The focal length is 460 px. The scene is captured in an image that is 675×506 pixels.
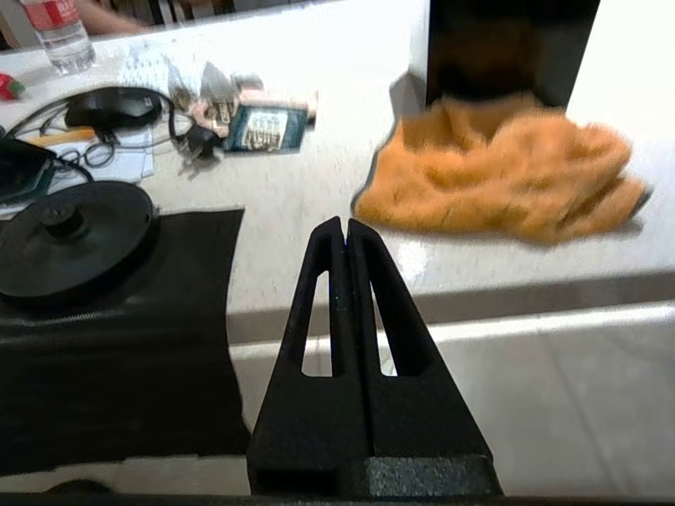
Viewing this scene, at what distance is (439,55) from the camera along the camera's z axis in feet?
1.269

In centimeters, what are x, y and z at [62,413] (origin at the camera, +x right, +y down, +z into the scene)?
(-18.5, 10.8, 29.3)

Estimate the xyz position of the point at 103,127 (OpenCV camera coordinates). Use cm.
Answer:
(-24.3, -13.0, 46.0)

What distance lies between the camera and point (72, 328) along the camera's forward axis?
0.886ft

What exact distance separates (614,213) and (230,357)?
26.5 cm

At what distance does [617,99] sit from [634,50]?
0.360ft

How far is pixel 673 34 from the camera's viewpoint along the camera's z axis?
1.696ft

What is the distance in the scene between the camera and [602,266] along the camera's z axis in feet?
0.961

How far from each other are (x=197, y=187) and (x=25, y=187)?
15.3 cm

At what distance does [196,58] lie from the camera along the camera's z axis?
0.623 meters

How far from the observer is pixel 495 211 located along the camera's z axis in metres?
0.307

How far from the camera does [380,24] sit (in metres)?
0.628

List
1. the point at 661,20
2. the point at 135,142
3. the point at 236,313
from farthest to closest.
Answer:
the point at 661,20
the point at 135,142
the point at 236,313

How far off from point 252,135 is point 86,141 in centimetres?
17.7

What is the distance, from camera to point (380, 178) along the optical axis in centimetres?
35.8

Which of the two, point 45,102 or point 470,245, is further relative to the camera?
point 45,102

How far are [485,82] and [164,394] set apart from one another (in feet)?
1.176

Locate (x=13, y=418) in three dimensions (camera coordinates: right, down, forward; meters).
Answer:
(-0.221, 0.113, 0.294)

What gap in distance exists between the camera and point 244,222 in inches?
13.49

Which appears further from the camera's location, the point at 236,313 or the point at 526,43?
the point at 526,43

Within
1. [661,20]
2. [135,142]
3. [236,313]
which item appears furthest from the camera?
[661,20]

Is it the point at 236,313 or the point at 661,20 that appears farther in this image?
the point at 661,20

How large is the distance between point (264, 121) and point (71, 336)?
260mm
